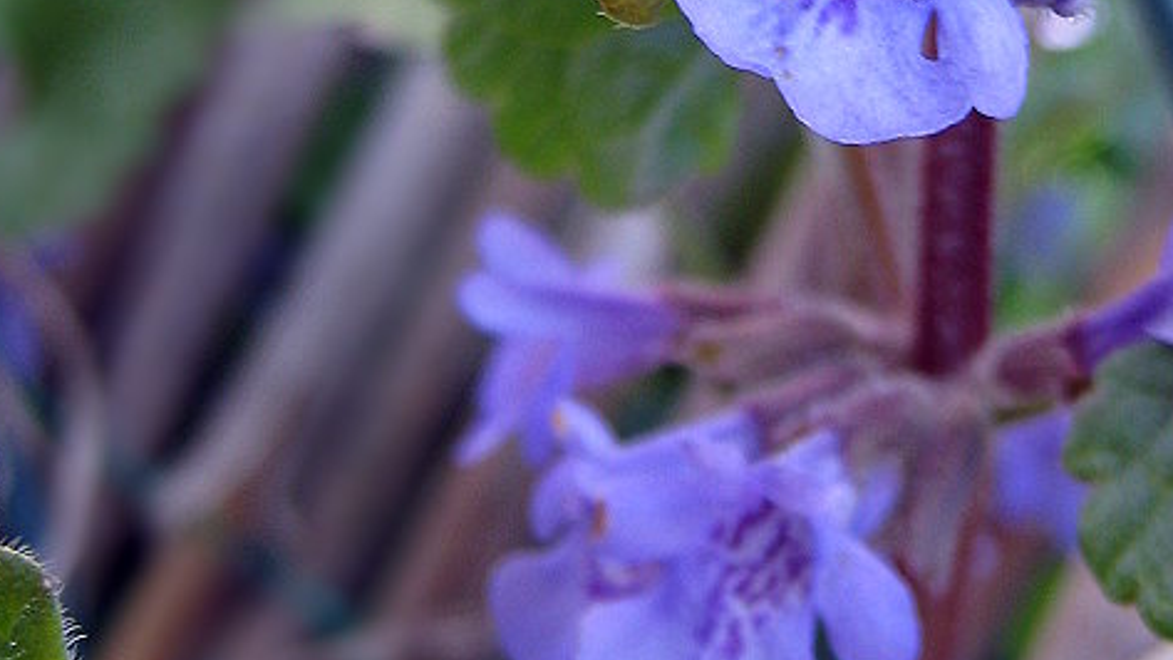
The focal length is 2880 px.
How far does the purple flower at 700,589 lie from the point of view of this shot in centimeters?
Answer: Along the camera's viewing axis, the purple flower at 700,589 is 9.7 cm out.
